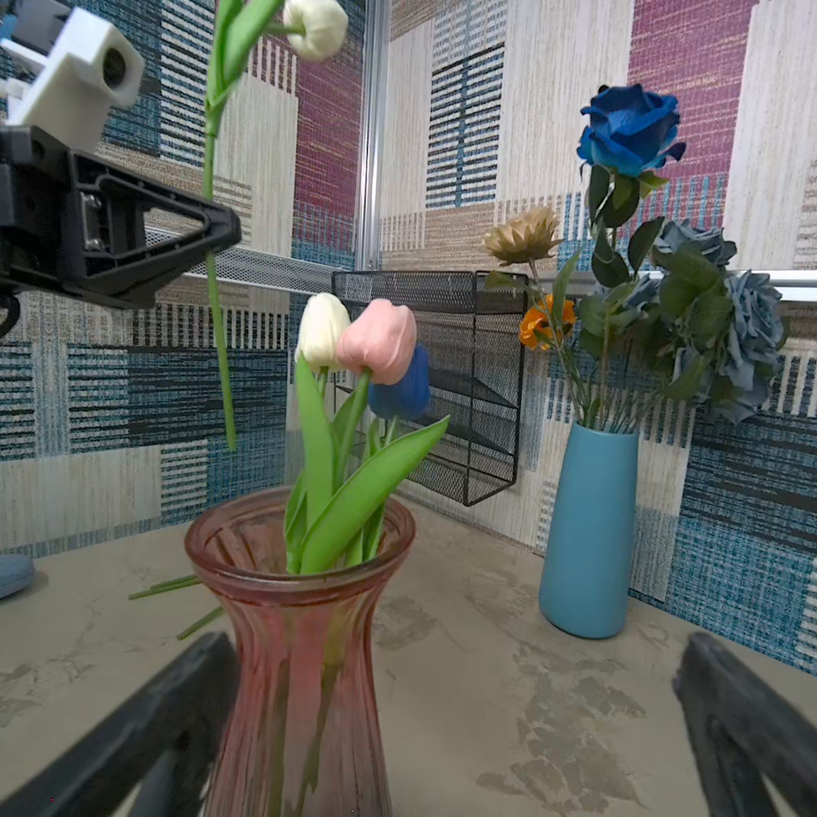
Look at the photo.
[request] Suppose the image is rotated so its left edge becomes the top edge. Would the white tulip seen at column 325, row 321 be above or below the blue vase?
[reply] above
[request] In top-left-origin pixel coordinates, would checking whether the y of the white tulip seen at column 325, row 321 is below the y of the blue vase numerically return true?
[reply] yes
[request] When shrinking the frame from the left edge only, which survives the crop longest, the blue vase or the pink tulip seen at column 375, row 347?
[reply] the blue vase
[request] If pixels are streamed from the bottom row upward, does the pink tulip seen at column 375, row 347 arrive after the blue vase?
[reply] yes
